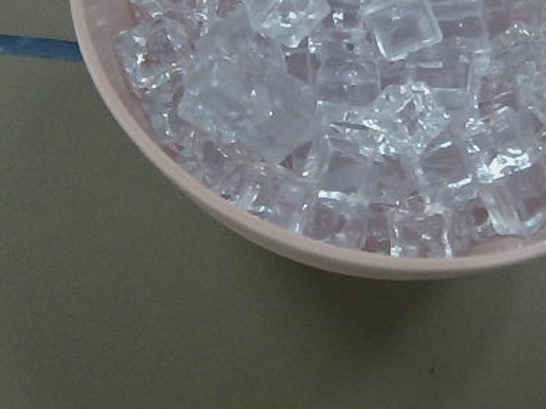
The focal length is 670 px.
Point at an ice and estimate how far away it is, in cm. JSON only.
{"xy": [398, 18], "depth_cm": 24.3}
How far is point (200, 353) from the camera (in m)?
0.244
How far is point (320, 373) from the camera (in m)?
0.247
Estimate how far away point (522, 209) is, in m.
0.225
